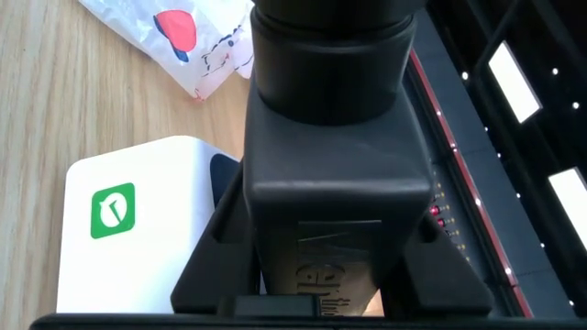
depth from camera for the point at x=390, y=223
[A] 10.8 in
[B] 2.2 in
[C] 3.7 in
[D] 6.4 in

[B]

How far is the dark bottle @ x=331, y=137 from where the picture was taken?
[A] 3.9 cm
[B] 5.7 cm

[B]

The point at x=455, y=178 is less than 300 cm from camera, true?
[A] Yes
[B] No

[A]

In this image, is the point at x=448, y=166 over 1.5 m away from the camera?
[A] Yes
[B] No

[A]

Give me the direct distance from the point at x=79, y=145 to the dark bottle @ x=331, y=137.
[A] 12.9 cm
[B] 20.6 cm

[A]

